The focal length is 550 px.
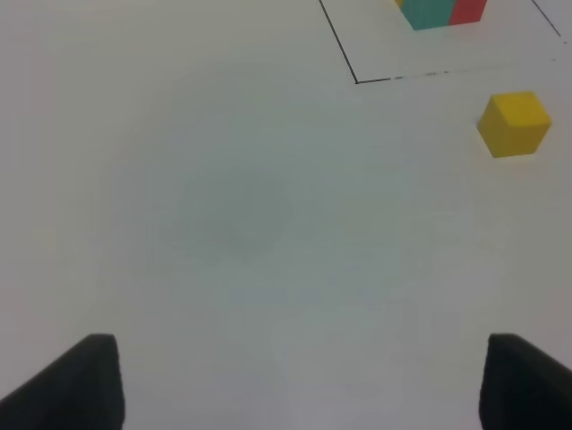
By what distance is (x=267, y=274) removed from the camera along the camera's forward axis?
1.344ft

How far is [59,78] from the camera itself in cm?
52.7

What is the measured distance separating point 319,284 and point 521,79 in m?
0.317

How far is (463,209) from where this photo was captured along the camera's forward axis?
1.484 feet

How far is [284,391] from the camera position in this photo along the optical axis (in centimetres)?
35.9

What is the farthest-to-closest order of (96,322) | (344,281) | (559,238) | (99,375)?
(559,238), (344,281), (96,322), (99,375)

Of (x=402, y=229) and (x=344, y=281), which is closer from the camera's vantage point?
(x=344, y=281)

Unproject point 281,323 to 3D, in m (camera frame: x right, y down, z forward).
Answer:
(-0.003, 0.077, 0.386)

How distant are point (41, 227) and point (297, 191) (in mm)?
201

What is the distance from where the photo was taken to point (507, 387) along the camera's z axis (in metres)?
0.102

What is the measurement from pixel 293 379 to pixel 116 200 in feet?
0.667

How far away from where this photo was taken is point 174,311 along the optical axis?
0.389 m

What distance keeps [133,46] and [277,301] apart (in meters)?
0.319

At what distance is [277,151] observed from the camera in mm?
483

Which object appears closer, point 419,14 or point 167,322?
point 167,322

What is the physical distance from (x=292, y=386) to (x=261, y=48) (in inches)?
13.79

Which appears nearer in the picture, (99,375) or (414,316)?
(99,375)

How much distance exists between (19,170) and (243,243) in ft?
0.653

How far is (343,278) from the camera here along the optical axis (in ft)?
1.344

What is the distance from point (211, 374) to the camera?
0.363 m

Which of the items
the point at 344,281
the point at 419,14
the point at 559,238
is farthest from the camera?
the point at 419,14

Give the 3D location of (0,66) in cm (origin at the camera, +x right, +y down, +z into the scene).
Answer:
(-27.4, -14.2, 53.3)

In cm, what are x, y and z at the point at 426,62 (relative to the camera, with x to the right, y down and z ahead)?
(14.3, -15.5, 56.1)
